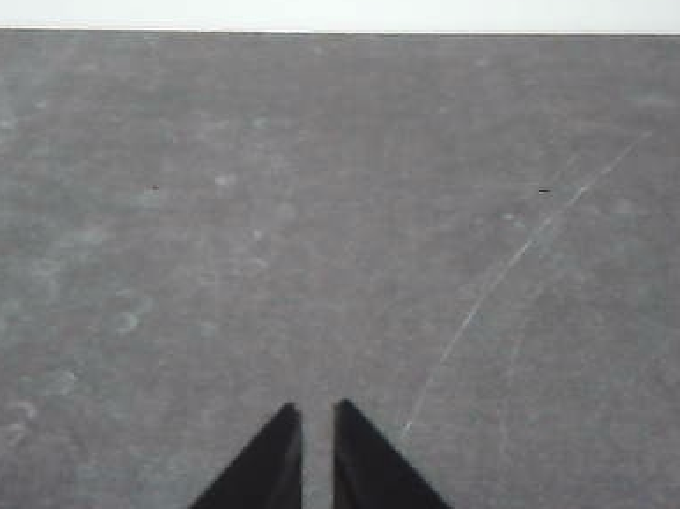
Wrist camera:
In this picture, how far from the camera is the spot at (464, 453)? Roughly is fine.
Answer:
30 cm
Camera distance of the spot at (53, 229)? Roughly is fine.
Answer:
41 cm
Find how much deeper the spot at (587, 236) is than the spot at (229, 416) in this image. Roughly is fine.
Answer:
12 cm
From the camera's point of view, is the spot at (272, 161) or the spot at (591, 494) farther away?
Answer:
the spot at (272, 161)
Work out how far the spot at (252, 231) is from the camera's viewpoint. Roughly is fine.
Answer:
42 cm
Q: distance between the spot at (229, 416) and the spot at (252, 231)? Roughly is fine.
Answer:
14 cm
